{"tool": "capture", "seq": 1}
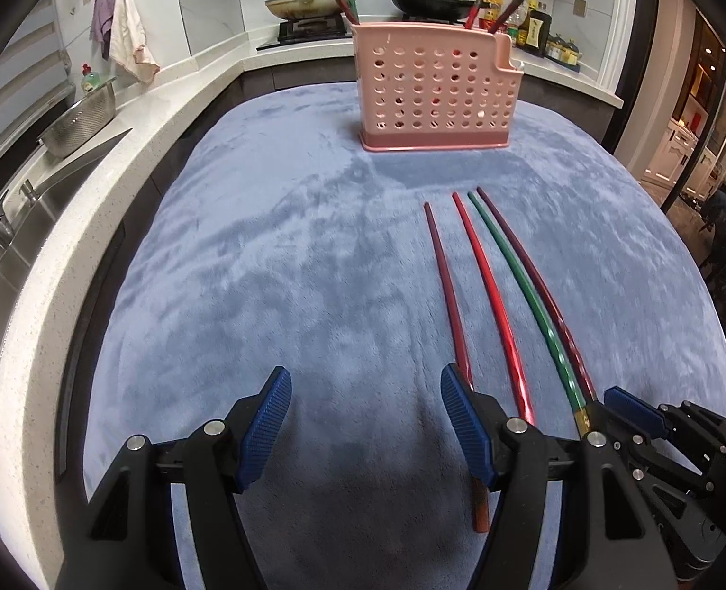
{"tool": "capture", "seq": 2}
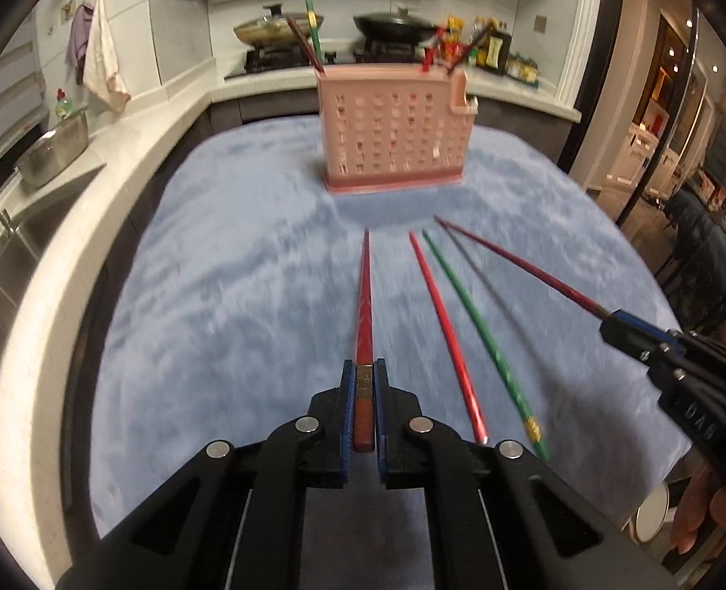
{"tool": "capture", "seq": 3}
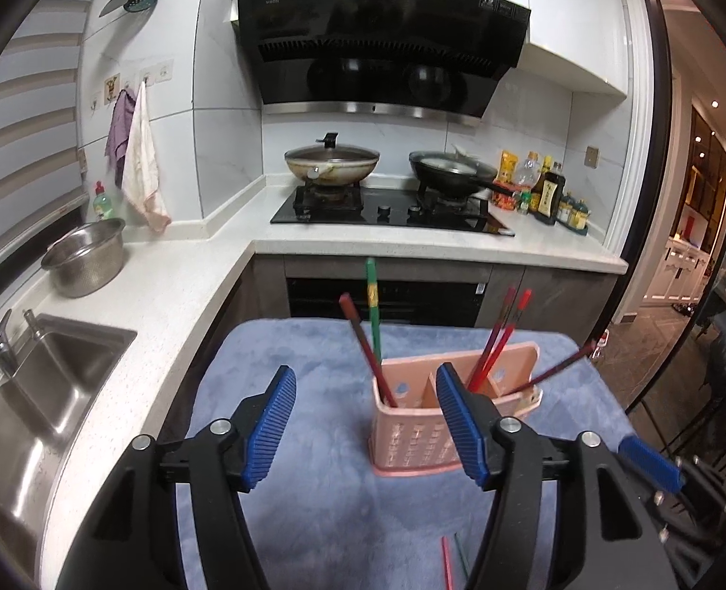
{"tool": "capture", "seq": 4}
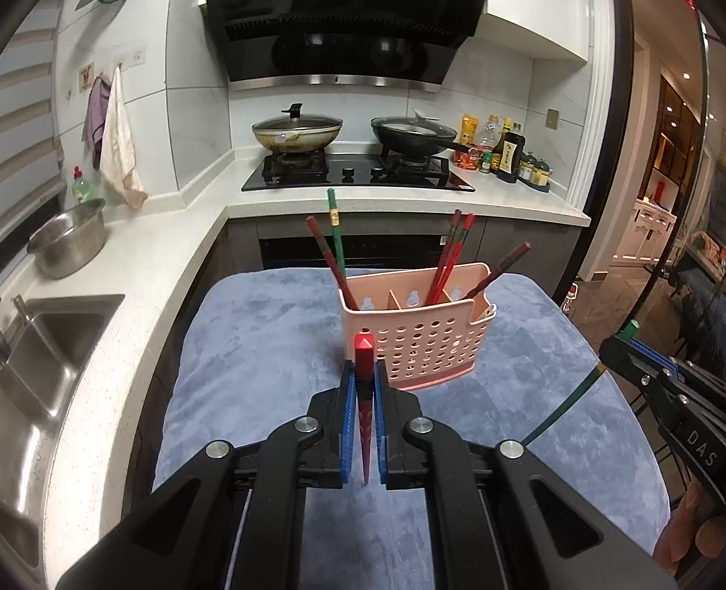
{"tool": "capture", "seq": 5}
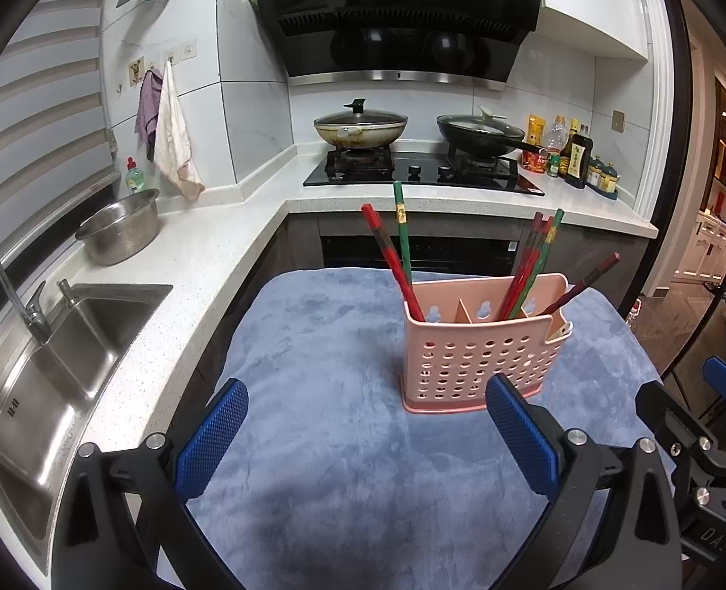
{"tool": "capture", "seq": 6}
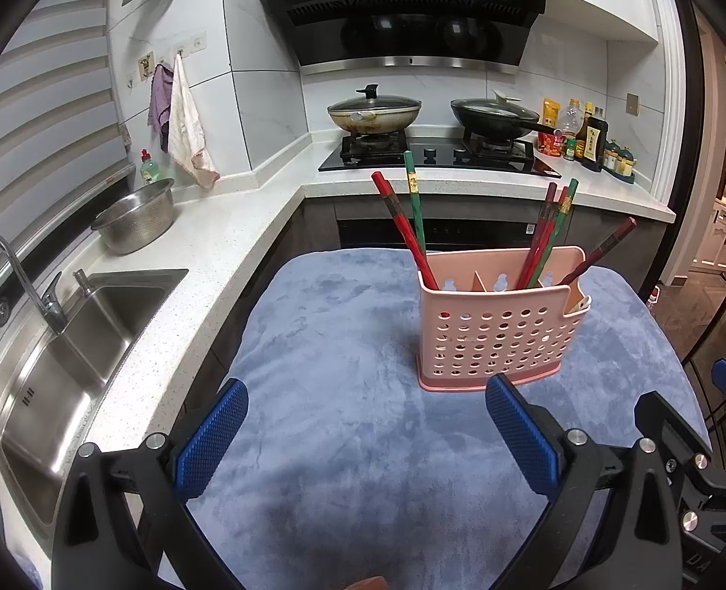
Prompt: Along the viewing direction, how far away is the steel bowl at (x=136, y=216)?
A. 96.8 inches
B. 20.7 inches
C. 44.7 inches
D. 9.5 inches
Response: B.

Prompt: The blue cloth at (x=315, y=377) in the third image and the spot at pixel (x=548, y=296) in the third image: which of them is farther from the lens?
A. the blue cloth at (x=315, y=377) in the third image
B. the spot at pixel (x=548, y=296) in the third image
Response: B.

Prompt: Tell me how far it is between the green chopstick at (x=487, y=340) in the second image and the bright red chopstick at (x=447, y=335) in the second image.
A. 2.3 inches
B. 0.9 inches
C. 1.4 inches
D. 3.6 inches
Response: C.

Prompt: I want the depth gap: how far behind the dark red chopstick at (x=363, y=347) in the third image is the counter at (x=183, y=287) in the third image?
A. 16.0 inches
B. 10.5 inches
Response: B.

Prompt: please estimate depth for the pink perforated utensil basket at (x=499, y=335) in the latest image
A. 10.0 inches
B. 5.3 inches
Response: A.

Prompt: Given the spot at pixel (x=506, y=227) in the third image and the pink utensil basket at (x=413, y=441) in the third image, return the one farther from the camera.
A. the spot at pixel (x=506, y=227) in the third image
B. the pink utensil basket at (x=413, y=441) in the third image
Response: A.

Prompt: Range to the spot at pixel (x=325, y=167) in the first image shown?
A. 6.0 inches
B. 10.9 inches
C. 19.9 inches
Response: B.

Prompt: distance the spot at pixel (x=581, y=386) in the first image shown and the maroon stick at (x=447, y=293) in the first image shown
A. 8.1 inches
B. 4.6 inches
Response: B.

